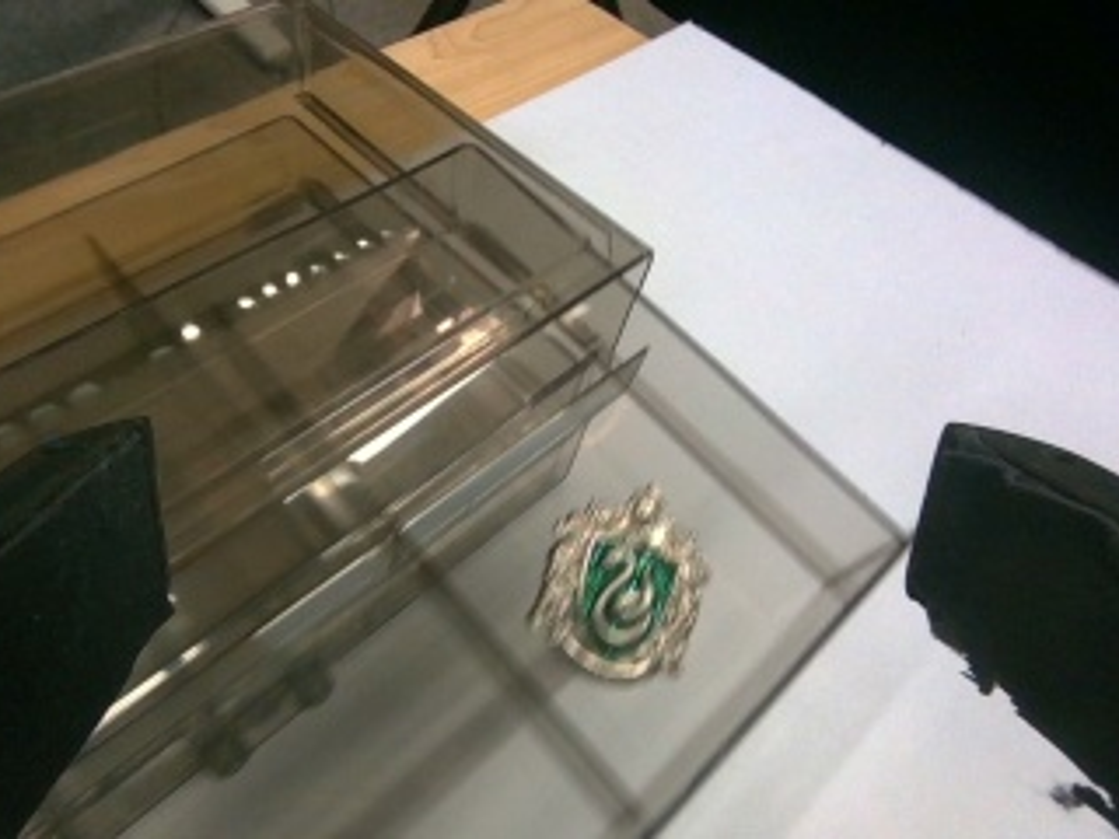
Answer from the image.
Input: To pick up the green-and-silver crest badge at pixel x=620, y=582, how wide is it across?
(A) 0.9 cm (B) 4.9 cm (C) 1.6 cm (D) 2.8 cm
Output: B
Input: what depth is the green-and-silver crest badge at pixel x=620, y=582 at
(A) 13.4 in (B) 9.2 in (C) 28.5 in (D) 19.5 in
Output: B
